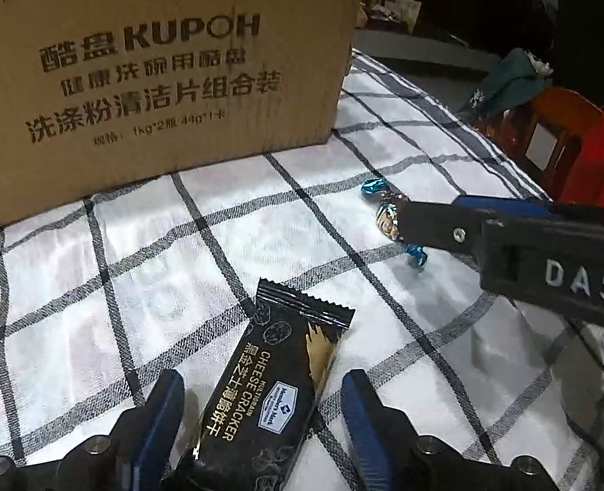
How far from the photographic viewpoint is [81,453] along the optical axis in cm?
6.1

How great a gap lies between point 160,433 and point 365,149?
223 mm

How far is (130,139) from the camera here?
6.51 inches

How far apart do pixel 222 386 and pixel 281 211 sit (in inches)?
4.06

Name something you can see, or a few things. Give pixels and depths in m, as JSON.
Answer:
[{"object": "brown cardboard box", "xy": [139, 65], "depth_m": 0.138}, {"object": "black cheese cracker packet", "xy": [273, 356], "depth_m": 0.127}, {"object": "candy", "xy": [383, 214], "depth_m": 0.198}]

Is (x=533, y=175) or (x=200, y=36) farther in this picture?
(x=533, y=175)

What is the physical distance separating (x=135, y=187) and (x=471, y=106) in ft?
1.664

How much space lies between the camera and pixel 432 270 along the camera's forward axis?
18.3 cm

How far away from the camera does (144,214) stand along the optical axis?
176 mm

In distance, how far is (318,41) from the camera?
0.572 ft

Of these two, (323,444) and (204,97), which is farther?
(204,97)

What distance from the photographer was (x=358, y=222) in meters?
0.197

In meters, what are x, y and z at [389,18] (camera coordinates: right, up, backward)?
(0.618, 1.522, -1.996)

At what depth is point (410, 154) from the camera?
0.256 m

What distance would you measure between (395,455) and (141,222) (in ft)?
0.520

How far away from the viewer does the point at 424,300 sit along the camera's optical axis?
0.169 m

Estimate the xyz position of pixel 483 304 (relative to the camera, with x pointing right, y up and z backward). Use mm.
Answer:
(98, -29, -172)

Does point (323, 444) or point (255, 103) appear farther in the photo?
point (255, 103)
